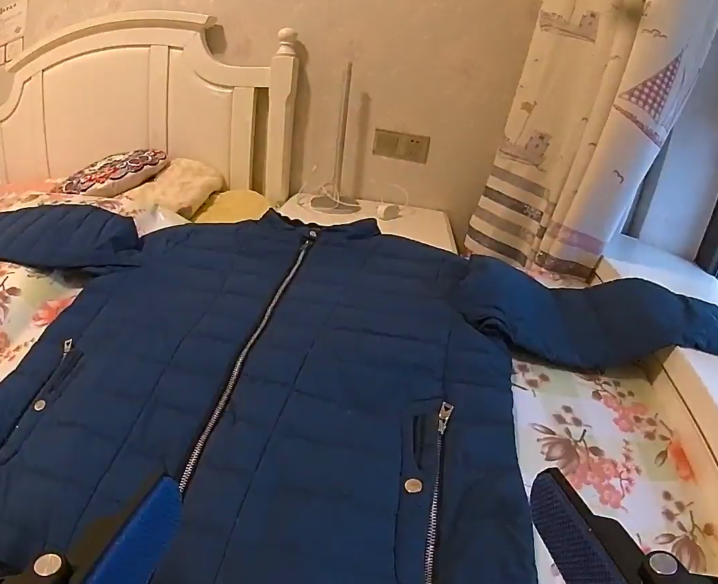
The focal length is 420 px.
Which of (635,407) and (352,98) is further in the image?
(352,98)

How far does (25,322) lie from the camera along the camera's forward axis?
0.42 m

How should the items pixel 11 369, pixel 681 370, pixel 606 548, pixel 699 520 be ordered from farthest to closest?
pixel 681 370, pixel 11 369, pixel 699 520, pixel 606 548

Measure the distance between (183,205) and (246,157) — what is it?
316 mm

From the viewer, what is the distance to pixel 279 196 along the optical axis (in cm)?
136.3

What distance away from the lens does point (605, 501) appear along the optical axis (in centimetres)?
29.6

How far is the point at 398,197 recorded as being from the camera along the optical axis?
1.38m

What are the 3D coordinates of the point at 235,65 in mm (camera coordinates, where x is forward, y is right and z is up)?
(1205, -397, 766)

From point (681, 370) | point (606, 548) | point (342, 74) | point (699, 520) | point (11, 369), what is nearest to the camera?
point (606, 548)

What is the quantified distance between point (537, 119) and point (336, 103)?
624 millimetres

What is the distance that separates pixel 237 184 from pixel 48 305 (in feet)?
3.24

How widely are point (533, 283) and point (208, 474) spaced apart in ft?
1.60

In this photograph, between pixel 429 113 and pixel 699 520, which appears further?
pixel 429 113

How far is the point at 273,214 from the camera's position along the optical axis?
702 mm

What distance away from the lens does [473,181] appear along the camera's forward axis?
132.6cm

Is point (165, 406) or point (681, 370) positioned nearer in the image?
point (165, 406)

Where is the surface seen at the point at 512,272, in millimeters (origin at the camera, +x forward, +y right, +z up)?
(547, 208, 31)

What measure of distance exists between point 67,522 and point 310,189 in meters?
1.29

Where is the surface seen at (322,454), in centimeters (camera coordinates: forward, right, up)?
(29.6, -2.8, -12.1)

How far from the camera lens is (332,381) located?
1.210 feet

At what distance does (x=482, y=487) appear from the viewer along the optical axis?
28.1cm

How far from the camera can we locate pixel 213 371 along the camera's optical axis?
0.37 m

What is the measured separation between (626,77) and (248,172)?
1155mm
